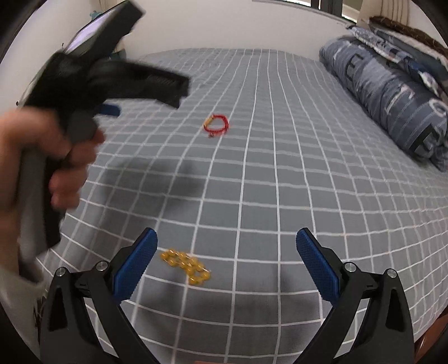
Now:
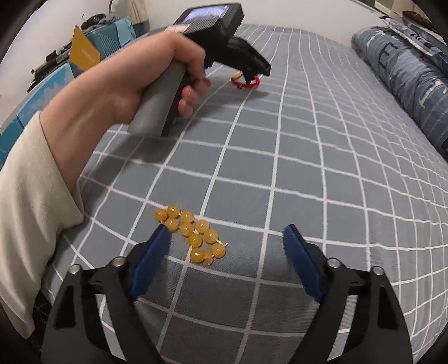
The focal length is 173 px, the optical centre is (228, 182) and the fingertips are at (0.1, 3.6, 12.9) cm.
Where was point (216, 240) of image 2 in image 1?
[203, 269]
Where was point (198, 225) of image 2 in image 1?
[190, 260]
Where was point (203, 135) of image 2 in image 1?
[184, 190]
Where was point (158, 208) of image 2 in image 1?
[161, 251]
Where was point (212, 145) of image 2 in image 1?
[193, 199]
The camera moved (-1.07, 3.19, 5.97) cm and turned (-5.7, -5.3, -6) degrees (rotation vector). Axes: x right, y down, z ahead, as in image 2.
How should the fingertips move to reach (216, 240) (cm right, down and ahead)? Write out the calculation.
In image 1: (203, 269)
Lens distortion: too large to triangulate
Depth by eye: about 11.4 cm
Right of the camera: about -0.8 cm
Down from the camera: about 4.0 cm
Offset = (right, down, depth) - fingertips = (-0.8, 4.0, 11.4) - (0.1, 3.6, 12.9) = (-0.9, 0.4, -1.5) cm
Is that point where the fingertips would close? yes
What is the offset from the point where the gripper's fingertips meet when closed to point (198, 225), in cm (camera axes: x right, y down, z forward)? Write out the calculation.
In image 1: (190, 260)
Lens distortion: too large to triangulate
Depth by eye: about 12.0 cm
Right of the camera: about -2.2 cm
Down from the camera: about 3.1 cm
Offset = (right, down, depth) - fingertips = (-2.2, 3.1, 12.0) - (0.1, 3.6, 12.9) = (-2.3, -0.5, -0.9) cm
Is that point where the fingertips would close? maybe
